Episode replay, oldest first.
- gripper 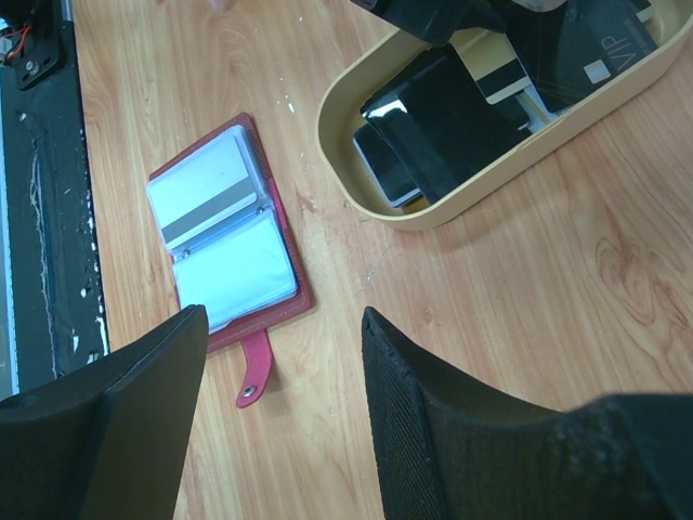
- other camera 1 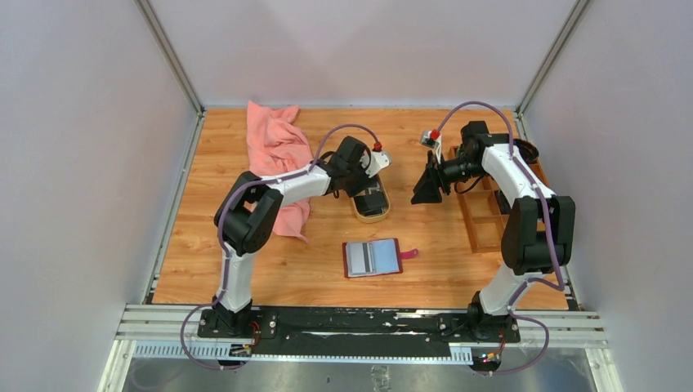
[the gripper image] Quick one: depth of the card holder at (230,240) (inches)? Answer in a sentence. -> The camera is separated from the card holder at (230,240) by 12.9 inches.
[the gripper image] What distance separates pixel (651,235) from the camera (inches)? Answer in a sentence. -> Pixel (651,235) appears at a camera distance of 9.7 inches.
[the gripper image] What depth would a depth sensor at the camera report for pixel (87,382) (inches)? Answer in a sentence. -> Looking through the camera, pixel (87,382) is about 3.2 inches away.
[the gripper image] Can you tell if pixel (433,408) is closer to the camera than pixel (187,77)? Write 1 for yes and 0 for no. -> 1
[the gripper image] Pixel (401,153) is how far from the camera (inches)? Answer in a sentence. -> Along the camera's viewing axis, pixel (401,153) is 11.0 inches out.
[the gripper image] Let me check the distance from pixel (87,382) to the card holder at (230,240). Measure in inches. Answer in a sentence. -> Measured point to point, pixel (87,382) and the card holder at (230,240) are 9.9 inches apart.
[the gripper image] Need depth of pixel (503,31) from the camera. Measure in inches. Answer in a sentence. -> From where the picture was taken, pixel (503,31) is about 10.3 inches away.
